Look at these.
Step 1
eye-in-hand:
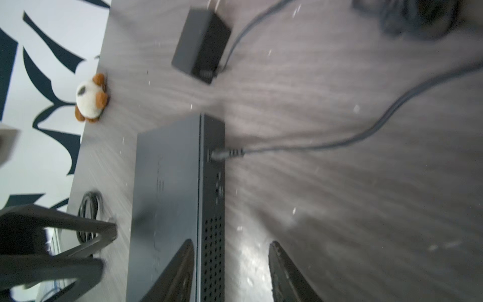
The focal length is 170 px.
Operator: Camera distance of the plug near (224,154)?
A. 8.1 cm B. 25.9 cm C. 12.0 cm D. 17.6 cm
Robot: C
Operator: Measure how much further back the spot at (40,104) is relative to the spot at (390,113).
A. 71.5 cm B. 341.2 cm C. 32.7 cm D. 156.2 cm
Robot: C
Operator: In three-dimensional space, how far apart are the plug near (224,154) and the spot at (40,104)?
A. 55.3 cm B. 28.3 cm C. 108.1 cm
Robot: A
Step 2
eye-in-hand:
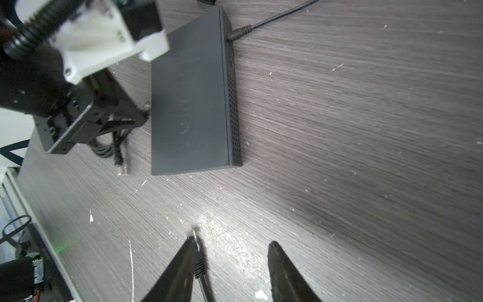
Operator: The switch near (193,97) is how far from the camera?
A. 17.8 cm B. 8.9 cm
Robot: A
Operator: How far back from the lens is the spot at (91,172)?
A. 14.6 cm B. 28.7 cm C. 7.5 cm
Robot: B
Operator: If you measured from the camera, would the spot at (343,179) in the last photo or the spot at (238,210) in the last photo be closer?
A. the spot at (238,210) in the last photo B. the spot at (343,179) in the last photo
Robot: B
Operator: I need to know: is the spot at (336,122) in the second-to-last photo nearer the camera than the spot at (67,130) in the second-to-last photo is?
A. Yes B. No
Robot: A
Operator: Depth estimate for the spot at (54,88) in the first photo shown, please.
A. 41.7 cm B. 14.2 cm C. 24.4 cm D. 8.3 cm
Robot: A
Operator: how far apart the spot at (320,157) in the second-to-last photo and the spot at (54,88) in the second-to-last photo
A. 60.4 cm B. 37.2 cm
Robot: A
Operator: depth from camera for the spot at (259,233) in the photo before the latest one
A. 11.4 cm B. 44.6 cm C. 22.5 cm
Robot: A
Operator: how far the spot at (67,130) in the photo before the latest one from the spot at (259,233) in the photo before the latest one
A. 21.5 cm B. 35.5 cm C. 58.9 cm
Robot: C
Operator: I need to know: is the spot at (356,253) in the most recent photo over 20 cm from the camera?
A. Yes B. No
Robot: B
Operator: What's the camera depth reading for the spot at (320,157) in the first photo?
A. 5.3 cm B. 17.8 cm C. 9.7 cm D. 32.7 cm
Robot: C
